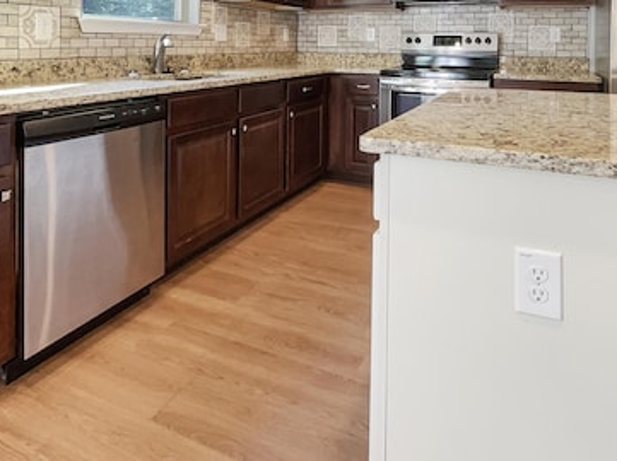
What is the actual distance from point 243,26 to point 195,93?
5.93 ft

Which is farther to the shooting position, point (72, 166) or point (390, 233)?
point (72, 166)

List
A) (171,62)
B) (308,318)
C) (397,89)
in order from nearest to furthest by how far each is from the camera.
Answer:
(308,318) → (171,62) → (397,89)

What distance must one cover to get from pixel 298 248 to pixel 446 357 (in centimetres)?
215

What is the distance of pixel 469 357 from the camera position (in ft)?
3.59

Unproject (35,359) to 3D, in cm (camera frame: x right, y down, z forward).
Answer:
(-93, 44, 206)

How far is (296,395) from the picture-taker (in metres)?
1.90

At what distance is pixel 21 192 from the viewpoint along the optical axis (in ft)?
6.16

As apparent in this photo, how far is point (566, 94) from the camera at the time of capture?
1.94m

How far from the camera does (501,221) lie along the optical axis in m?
1.01

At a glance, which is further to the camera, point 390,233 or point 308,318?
point 308,318

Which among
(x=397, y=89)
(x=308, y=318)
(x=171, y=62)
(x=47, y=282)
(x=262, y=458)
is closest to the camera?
(x=262, y=458)

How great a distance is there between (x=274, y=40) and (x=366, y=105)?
3.36 ft

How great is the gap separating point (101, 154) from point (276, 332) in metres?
0.95

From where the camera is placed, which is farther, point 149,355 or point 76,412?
point 149,355

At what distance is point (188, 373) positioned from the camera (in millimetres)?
2033

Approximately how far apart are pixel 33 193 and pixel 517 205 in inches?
61.4

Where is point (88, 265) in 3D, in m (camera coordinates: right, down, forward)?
(-0.81, 0.12, 2.19)

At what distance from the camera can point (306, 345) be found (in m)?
2.21

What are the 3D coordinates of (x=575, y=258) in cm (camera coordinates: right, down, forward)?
(45, 5, 96)

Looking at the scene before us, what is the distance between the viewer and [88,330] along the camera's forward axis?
2.31 m

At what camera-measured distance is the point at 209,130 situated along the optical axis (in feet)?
9.75

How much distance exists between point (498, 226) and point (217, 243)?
7.98 ft
